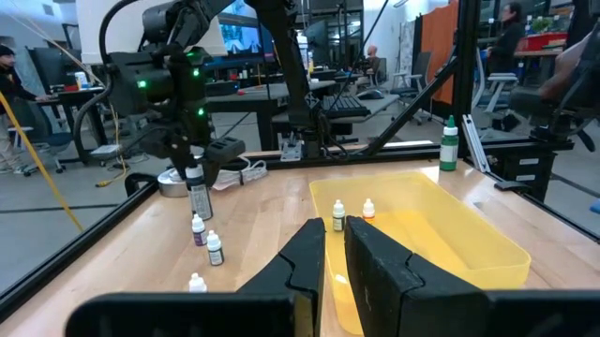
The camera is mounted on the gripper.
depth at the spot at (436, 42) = 3.585m.
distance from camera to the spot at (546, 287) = 0.326m.
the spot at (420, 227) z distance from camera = 0.459m.
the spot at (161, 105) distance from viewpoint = 0.418m.
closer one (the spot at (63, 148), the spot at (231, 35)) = The spot at (231, 35).
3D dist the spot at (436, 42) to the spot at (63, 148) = 4.834m.
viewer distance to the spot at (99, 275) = 0.408m.
